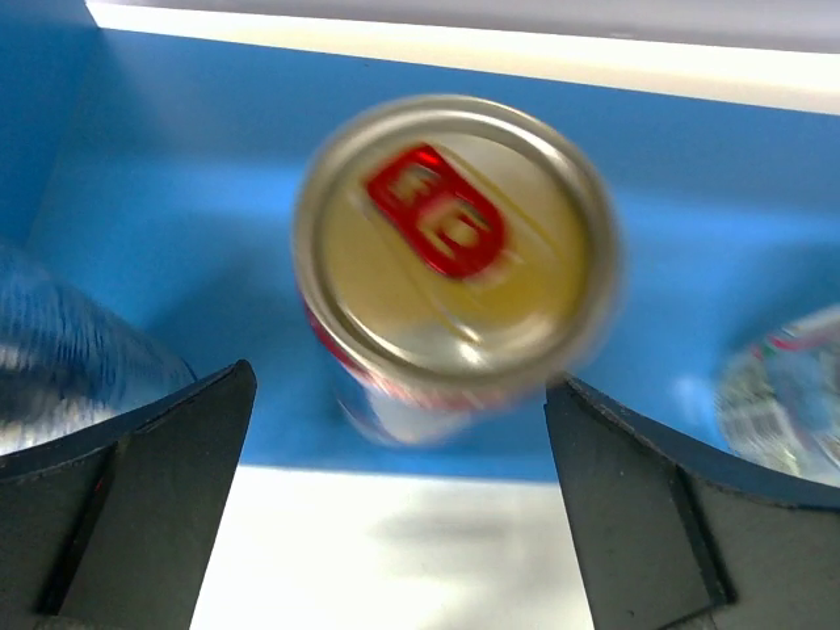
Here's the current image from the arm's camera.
The Euclidean distance from the gripper fingertips to the can near <456, 235> is 8 centimetres.
